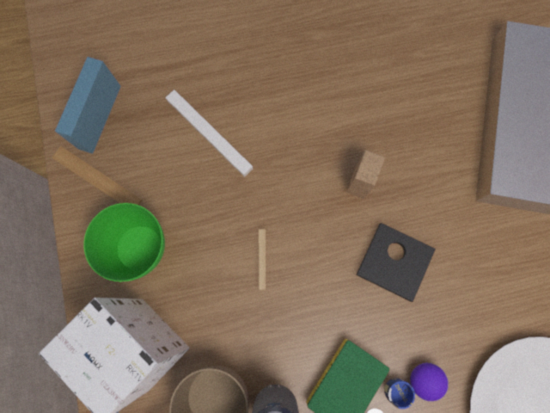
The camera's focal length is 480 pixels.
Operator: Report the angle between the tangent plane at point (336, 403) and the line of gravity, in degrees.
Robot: 90
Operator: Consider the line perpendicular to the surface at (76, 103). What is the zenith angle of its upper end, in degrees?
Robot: 0
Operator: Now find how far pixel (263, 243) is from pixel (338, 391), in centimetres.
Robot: 19.8
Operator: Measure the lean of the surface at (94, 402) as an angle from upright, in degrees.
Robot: 90
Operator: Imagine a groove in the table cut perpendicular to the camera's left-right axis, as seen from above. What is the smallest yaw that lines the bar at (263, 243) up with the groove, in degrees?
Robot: 2
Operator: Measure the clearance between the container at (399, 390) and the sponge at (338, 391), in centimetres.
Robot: 1.1
